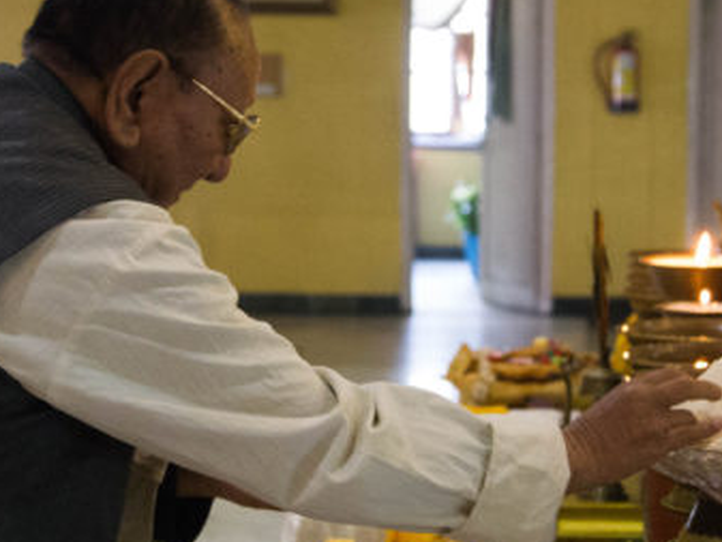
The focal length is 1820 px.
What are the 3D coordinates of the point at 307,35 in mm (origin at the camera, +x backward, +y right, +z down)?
(-11892, -350, -1541)

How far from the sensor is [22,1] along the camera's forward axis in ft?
39.5

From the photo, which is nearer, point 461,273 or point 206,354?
point 206,354

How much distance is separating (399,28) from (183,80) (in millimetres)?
10241

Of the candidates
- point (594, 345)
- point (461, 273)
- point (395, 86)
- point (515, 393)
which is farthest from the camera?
point (461, 273)

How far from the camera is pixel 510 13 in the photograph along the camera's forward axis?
485 inches

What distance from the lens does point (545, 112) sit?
1184 cm

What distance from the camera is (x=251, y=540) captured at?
5423 mm

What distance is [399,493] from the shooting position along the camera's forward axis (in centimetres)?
161

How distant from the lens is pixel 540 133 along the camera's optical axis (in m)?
11.9

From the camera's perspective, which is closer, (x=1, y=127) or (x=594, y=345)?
(x=1, y=127)

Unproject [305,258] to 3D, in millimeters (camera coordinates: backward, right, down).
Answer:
(-12090, -370, -85)

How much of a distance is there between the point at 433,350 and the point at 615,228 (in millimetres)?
2431

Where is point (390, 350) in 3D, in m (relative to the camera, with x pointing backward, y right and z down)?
(-9.96, 0.16, 0.43)

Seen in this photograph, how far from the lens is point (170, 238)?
1583 millimetres

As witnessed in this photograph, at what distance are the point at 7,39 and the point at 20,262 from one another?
1078 centimetres

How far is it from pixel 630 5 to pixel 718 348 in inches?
369

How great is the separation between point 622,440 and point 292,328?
31.3ft

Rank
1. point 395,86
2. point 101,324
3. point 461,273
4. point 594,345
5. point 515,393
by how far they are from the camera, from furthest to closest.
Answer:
point 461,273, point 395,86, point 594,345, point 515,393, point 101,324

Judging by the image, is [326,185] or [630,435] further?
[326,185]

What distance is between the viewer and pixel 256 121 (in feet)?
6.04

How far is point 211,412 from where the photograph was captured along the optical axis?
1.56 m

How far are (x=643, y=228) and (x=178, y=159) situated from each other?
33.5ft
